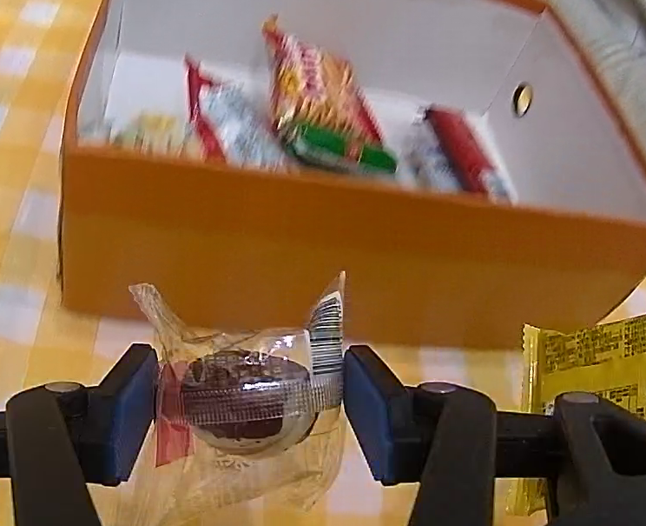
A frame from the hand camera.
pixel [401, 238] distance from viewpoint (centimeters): 27.1
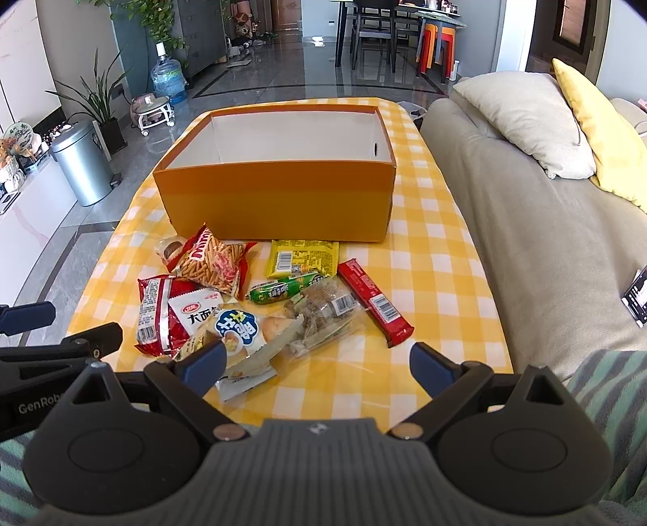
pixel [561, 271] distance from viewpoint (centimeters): 38.7
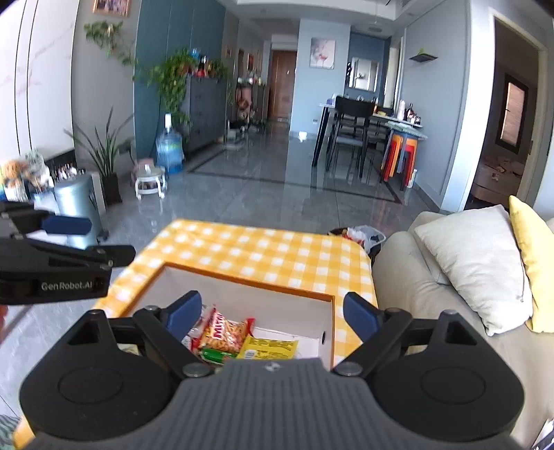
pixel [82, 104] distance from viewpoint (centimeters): 134.8
